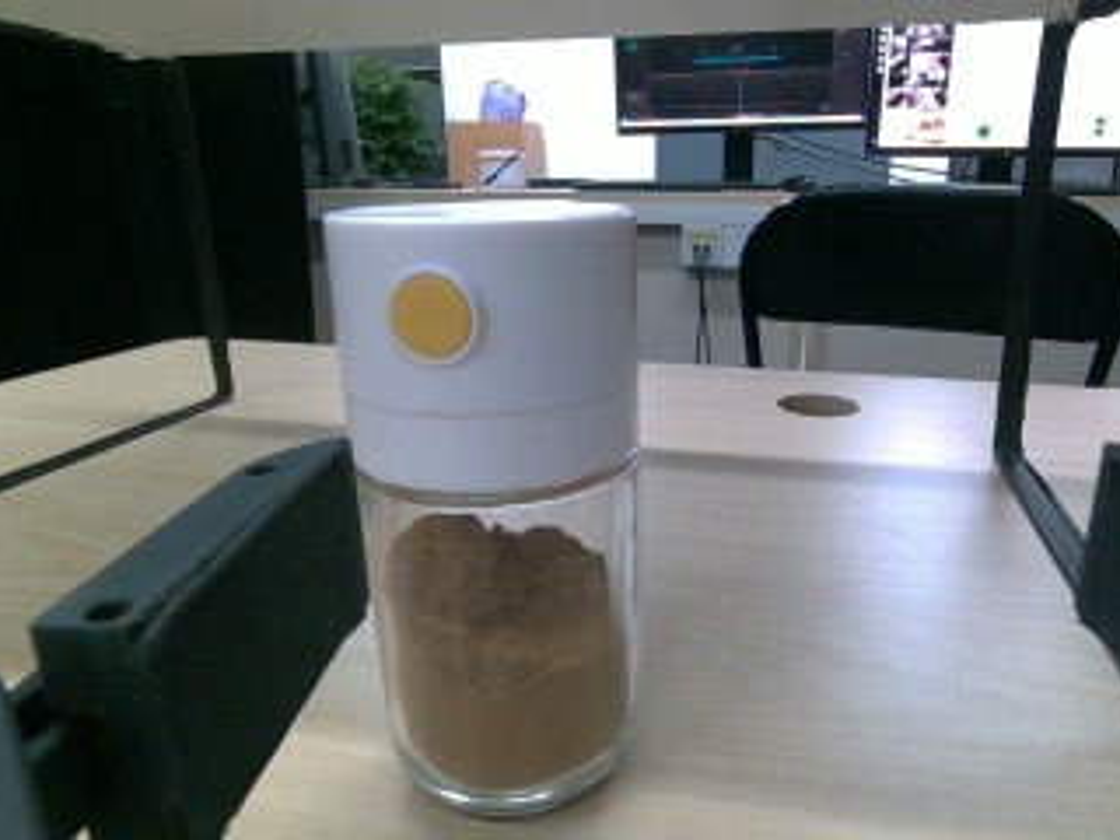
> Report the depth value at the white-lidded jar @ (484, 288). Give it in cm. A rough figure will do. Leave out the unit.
13
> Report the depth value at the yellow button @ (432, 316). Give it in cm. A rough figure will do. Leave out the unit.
13
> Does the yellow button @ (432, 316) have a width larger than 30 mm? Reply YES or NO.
NO.
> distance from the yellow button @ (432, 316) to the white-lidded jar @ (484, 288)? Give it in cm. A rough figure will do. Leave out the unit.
1
